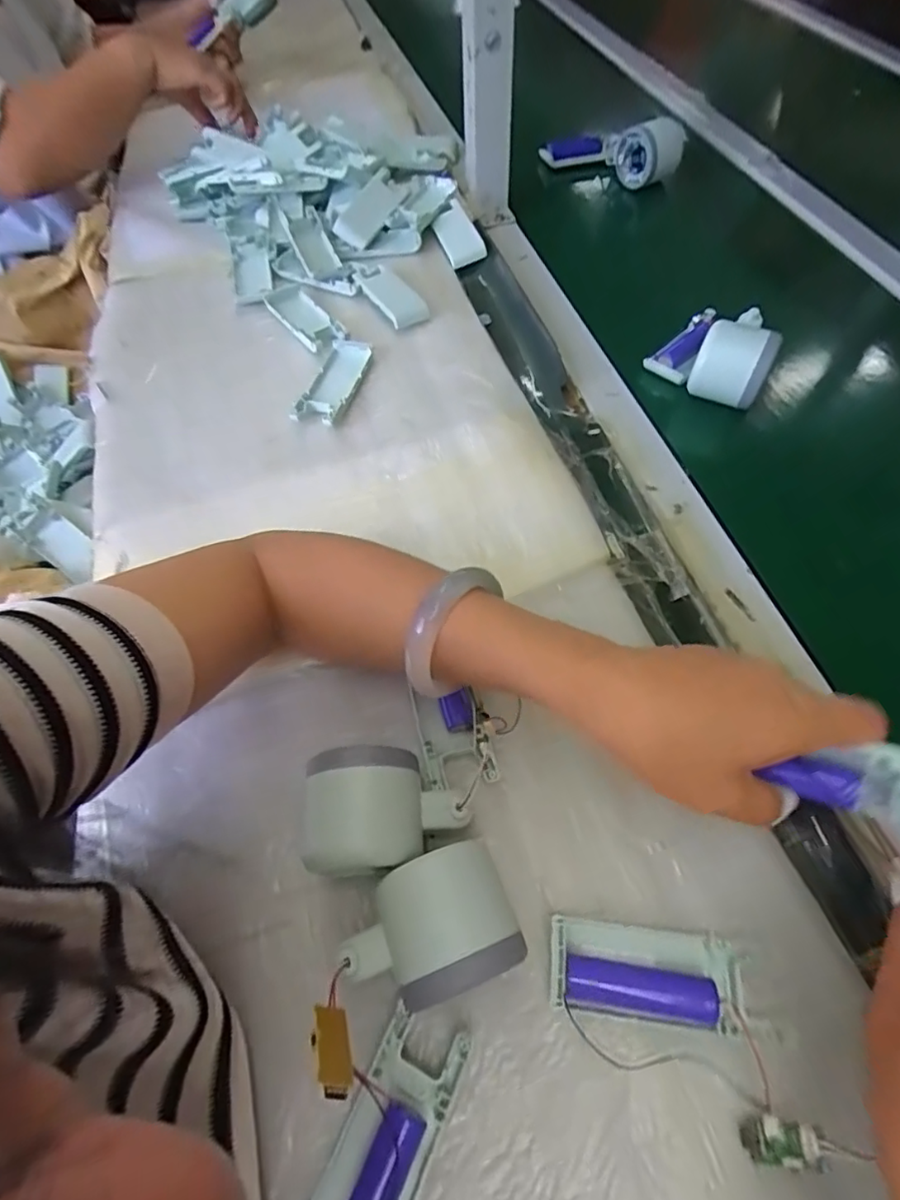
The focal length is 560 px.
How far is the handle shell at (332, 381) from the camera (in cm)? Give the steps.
Opposite edges: (350, 339), (300, 420)
Real span ~ 8.3 cm
Span in the image = sqrt((350 - 300)**2 + (420 - 339)**2) = 95 px
Distance from the camera = focal length * real span / span in the image = 560 * 8.3 / 95 = 48.9 cm
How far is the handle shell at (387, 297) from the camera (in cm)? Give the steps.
Opposite edges: (363, 266), (417, 325)
Real span ~ 7.9 cm
Span in the image = sqrt((417 - 363)**2 + (325 - 266)**2) = 80 px
Distance from the camera = focal length * real span / span in the image = 560 * 7.9 / 80 = 55.3 cm
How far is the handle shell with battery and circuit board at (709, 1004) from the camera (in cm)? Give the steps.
Opposite edges: (551, 956), (825, 1143)
Real span ~ 14.7 cm
Span in the image = sqrt((825 - 551)**2 + (1143 - 956)**2) = 332 px
Distance from the camera = focal length * real span / span in the image = 560 * 14.7 / 332 = 24.8 cm
